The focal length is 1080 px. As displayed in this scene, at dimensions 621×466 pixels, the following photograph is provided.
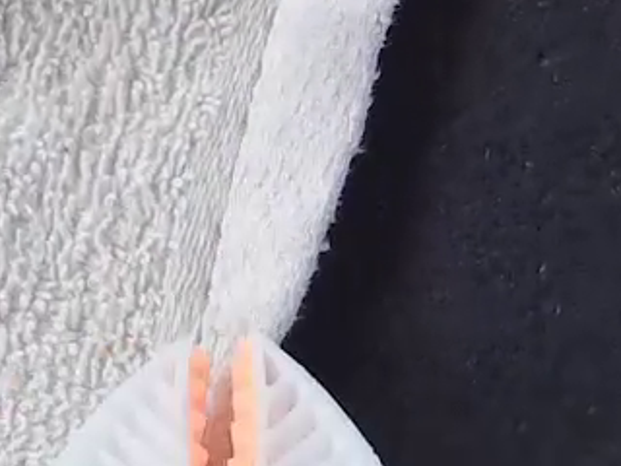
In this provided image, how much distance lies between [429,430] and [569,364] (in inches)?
0.73

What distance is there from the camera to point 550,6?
13.0 cm

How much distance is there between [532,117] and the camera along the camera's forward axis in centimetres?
12.8

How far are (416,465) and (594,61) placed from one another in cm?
5.4

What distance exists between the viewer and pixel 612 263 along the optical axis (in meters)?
0.125

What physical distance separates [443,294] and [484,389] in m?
0.012

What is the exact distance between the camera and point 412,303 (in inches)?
4.91

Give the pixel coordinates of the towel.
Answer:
(22, 94)

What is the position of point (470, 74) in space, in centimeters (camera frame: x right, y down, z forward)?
(2.0, -1.9, 12.9)

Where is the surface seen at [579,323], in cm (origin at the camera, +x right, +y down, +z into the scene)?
(3.2, 1.1, 12.4)

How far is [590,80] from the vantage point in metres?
0.128

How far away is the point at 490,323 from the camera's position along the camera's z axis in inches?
4.89

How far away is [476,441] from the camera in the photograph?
122mm

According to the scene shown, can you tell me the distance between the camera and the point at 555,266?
0.125 meters

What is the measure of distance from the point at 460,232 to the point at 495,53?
0.075 feet
